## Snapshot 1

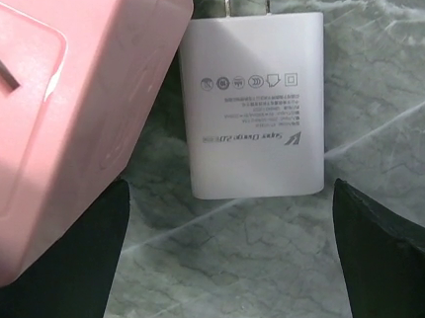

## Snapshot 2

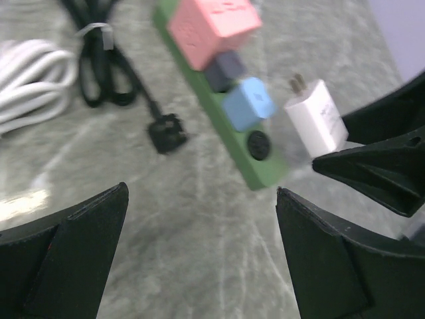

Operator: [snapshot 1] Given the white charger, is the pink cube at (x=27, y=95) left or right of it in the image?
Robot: left
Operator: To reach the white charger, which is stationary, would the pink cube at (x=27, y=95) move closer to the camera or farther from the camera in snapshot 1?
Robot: farther
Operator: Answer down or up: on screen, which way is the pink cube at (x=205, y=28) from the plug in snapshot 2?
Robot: up
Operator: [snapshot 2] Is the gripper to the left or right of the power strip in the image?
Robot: left
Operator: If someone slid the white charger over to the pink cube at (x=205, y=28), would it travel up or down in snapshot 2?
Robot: up
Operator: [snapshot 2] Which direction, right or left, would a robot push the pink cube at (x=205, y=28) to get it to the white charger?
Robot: right
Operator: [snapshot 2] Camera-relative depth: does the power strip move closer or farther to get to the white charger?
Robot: closer
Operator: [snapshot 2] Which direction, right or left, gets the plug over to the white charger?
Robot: right
